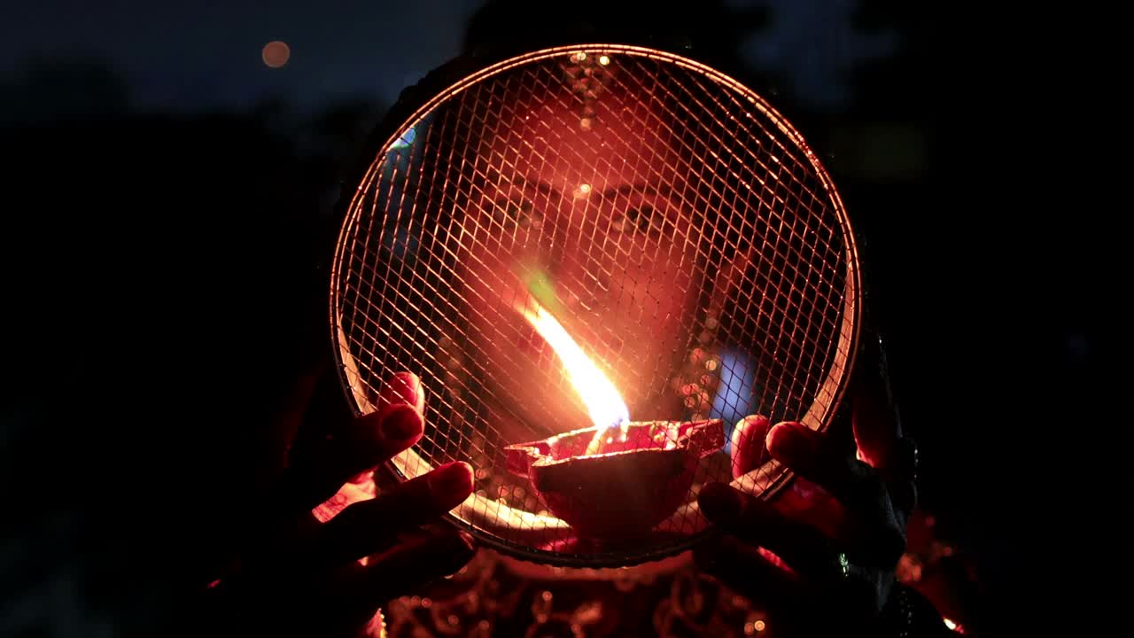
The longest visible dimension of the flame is 0.059 m.
